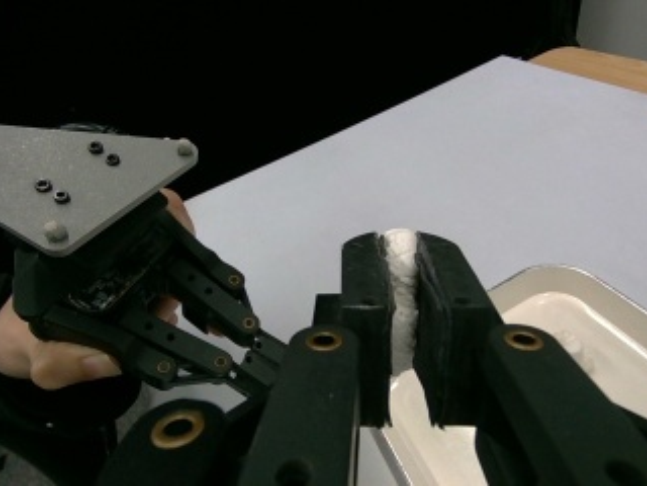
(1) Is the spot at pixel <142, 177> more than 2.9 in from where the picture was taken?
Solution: yes
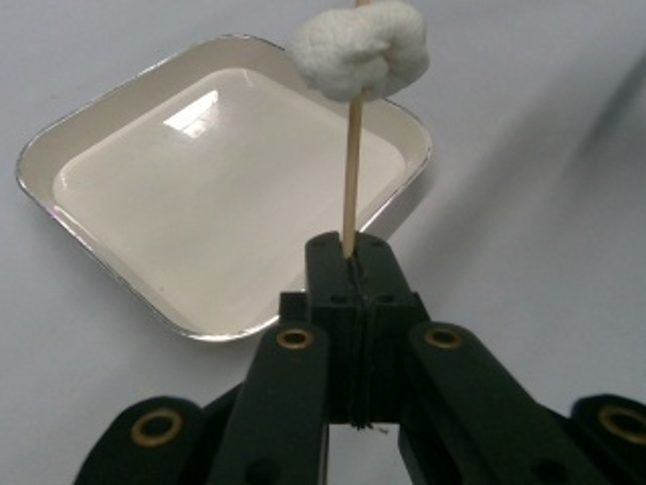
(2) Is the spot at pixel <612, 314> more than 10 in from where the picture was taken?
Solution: no
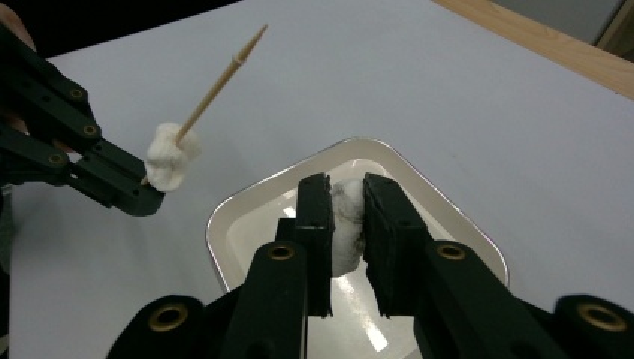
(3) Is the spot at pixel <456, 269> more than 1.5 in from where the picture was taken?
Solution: yes
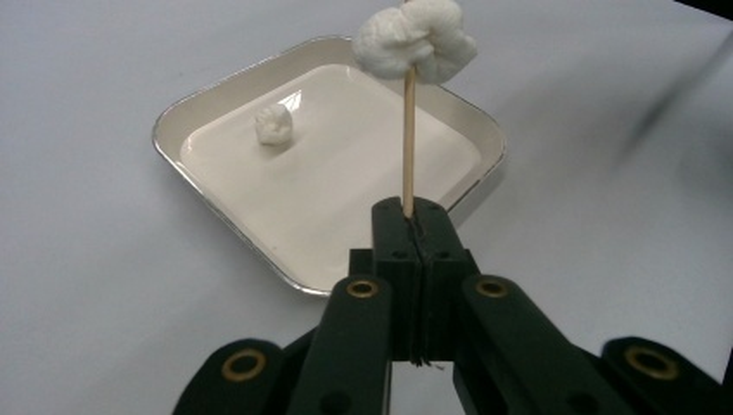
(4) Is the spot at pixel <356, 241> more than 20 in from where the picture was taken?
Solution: no
